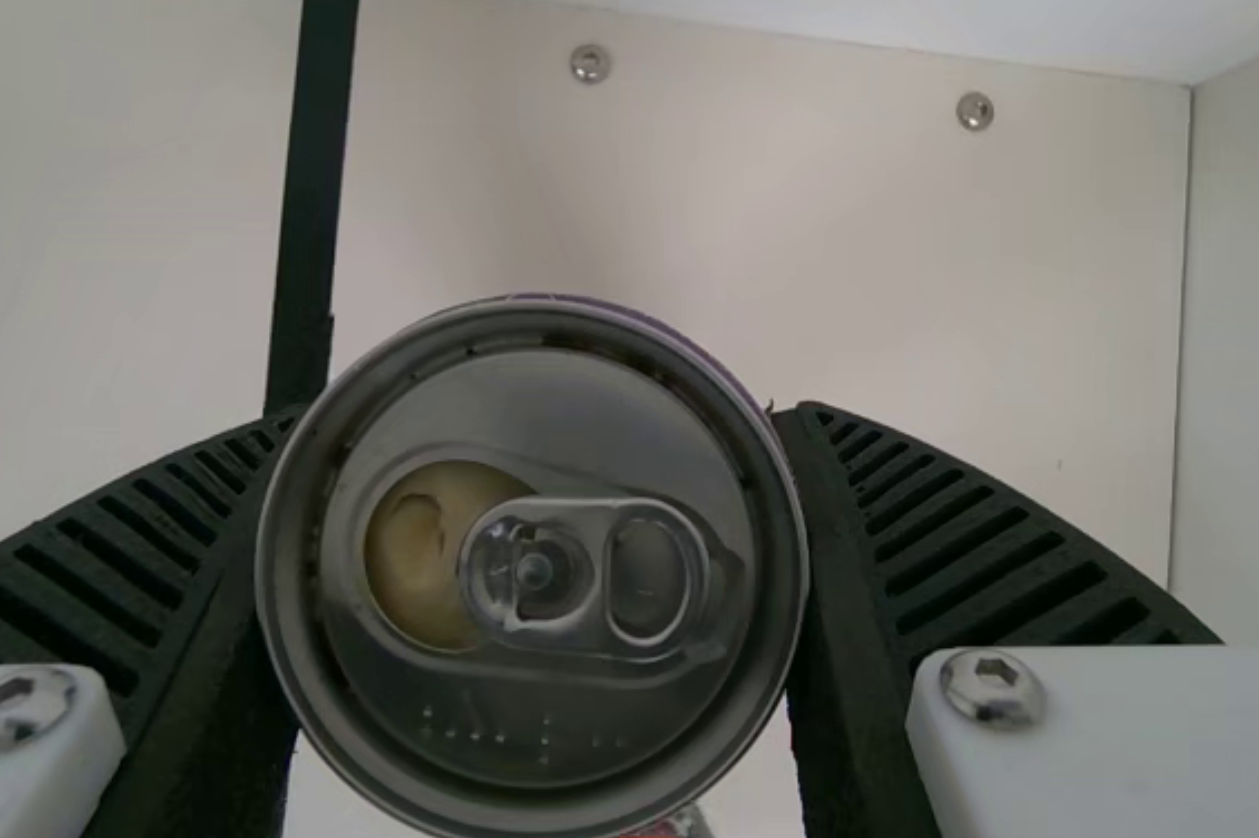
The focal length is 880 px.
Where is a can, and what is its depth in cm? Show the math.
Pixel: (533, 544)
Opposite edges: (446, 311), (620, 833)
Size in pixels = √((620 − 446)² + (833 − 311)²) = 550 px
Actual size ≈ 5.3 cm
Distance from the camera = focal length × actual size ÷ size in pixels = 880 × 5.3 ÷ 550 = 8.5 cm
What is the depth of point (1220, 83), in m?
0.31
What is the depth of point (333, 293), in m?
0.29
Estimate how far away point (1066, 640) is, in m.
0.07
